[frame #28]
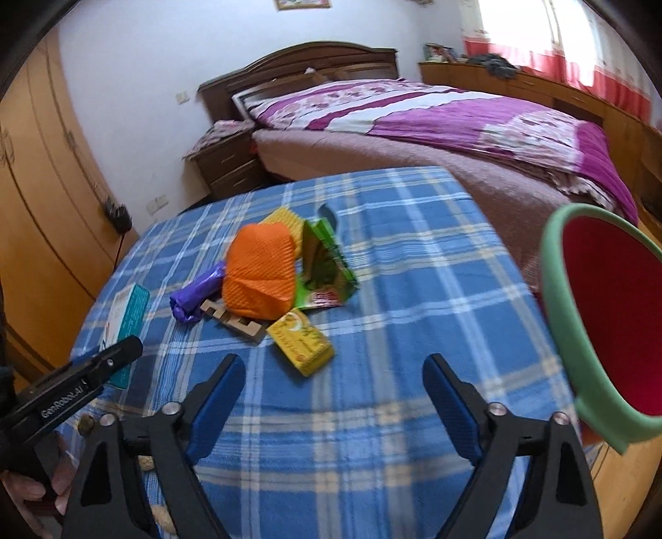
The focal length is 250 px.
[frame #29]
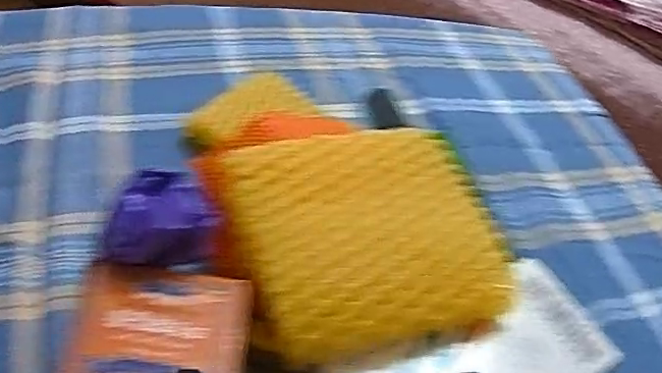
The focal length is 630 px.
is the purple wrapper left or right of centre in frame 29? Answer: left
